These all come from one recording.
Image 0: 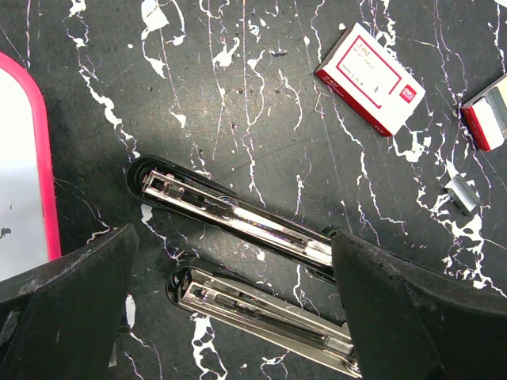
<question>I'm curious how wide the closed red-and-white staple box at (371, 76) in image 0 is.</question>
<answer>41 mm</answer>
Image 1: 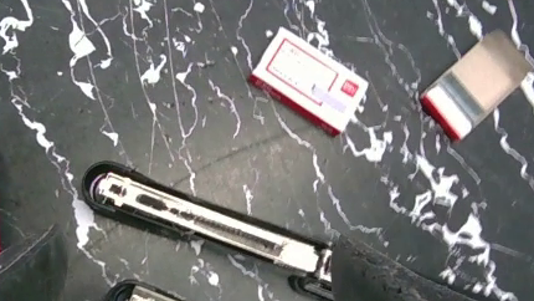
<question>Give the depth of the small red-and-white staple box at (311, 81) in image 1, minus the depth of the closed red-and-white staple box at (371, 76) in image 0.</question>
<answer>117 mm</answer>
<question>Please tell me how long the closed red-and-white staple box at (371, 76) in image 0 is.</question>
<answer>70 mm</answer>
